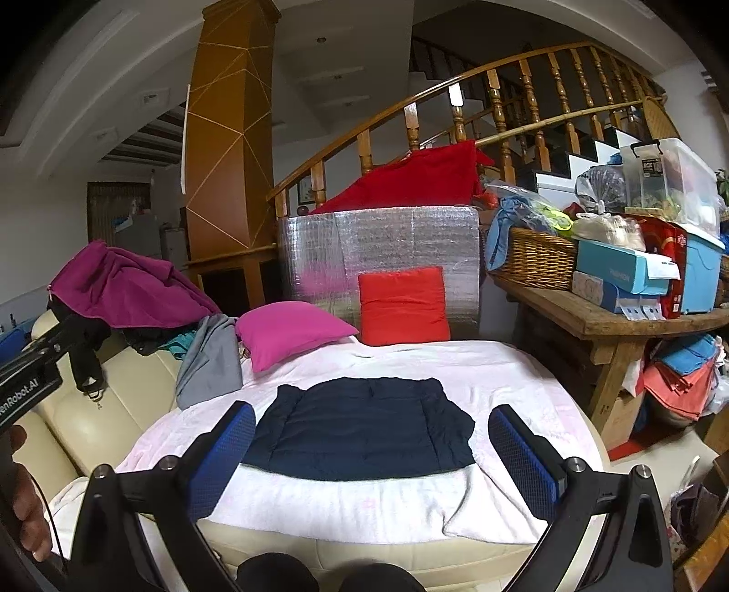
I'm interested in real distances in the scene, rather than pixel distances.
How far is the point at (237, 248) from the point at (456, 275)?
approx. 105.8 cm
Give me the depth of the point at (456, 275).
approx. 132.0 cm
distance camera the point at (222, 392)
approx. 85.0 cm
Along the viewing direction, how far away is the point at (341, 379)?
approx. 73.7 cm
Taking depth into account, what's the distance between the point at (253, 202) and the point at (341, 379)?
approx. 96.7 cm
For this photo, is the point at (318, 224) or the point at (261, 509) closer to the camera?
the point at (261, 509)
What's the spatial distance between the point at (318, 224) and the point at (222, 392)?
approx. 89.1 cm
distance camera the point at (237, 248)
approx. 117.5 cm
